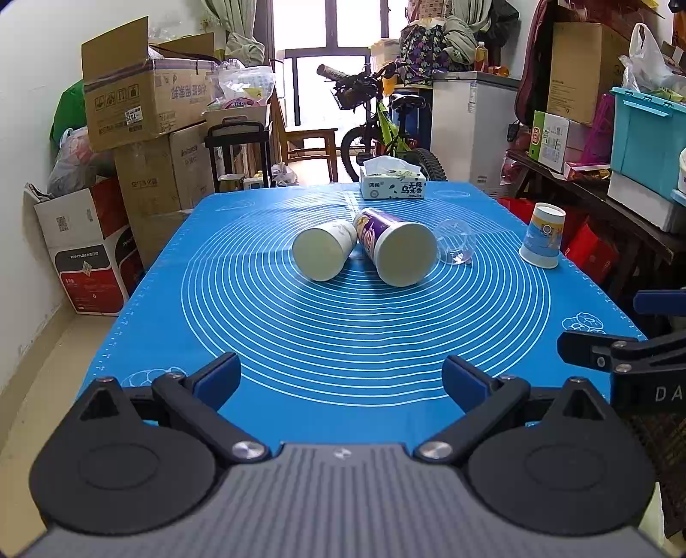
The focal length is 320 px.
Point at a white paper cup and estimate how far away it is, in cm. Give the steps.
Location: (324, 253)
Endpoints: (294, 261), (356, 242)
Span in pixels = √((356 − 294)² + (261 − 242)²) = 65 px
Physical span ≈ 8.4 cm
Distance from the camera = focal length × physical span ÷ span in pixels = 320 × 8.4 ÷ 65 = 41.4 cm
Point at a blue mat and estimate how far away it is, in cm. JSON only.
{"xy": [343, 344], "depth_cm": 31.6}
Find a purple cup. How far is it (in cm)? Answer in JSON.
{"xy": [397, 251], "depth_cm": 36.9}
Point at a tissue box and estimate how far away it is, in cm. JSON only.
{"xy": [392, 183], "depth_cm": 64.5}
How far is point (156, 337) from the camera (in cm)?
31.7
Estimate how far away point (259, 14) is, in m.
1.71
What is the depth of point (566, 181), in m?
0.89
